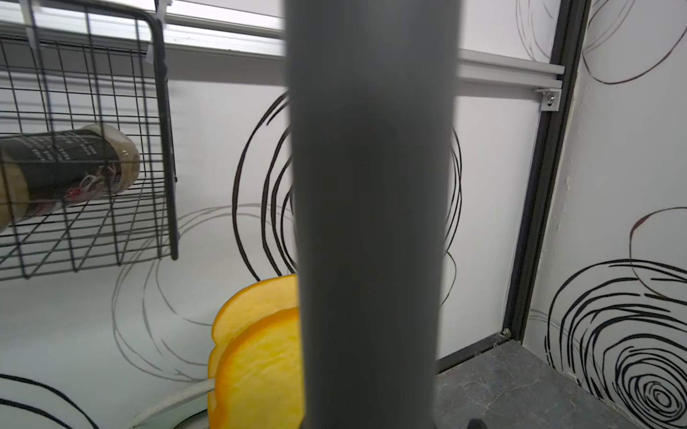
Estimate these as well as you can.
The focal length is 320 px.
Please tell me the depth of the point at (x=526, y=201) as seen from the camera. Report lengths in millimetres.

530

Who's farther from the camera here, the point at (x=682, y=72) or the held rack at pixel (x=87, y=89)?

point at (x=682, y=72)

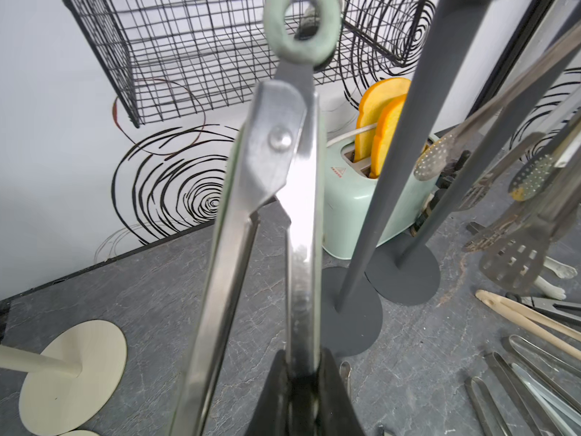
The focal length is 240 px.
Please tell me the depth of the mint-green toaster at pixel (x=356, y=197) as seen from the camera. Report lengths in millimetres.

337

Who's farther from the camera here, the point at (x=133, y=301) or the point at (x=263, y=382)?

point at (x=133, y=301)

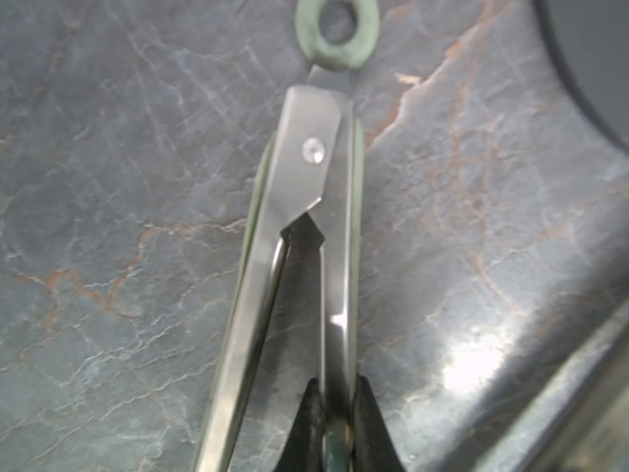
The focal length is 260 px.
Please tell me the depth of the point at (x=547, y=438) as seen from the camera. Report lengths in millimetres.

80

